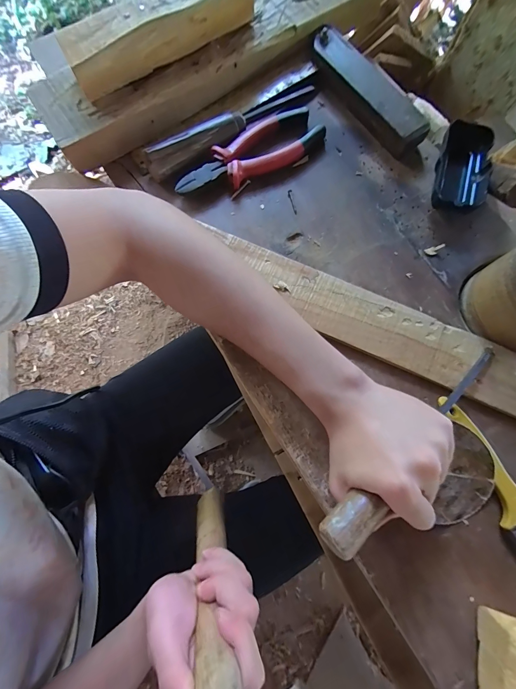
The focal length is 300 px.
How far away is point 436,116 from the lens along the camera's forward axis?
1.226 ft

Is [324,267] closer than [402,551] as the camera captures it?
No

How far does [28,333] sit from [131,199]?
1160mm

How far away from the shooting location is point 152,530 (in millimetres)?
508

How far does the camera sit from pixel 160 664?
0.203 metres

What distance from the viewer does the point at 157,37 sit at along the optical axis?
0.326 m

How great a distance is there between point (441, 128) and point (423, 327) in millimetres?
257

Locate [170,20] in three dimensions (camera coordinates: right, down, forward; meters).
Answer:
(-0.094, -0.344, 0.322)

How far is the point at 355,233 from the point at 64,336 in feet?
3.732

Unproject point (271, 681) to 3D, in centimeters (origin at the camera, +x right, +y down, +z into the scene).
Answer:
(3.8, 94.6, 85.1)

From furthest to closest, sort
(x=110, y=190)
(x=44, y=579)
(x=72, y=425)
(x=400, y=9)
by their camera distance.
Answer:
(x=400, y=9)
(x=72, y=425)
(x=44, y=579)
(x=110, y=190)

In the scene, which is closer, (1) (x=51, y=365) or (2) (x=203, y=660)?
(2) (x=203, y=660)

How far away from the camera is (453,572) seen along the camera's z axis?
26.2 cm

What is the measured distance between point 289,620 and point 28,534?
3.073 ft

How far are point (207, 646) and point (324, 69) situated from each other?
591mm

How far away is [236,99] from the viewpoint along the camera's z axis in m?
0.373

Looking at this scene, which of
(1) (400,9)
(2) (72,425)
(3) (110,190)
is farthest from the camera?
(1) (400,9)

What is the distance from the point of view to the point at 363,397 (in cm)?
25.7

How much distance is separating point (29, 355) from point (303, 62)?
1.224 m

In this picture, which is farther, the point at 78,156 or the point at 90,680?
the point at 78,156

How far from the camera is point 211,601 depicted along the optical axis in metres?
0.240

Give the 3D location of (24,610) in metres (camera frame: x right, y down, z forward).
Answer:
(-0.219, 0.249, 0.284)

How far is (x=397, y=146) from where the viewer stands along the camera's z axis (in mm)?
351
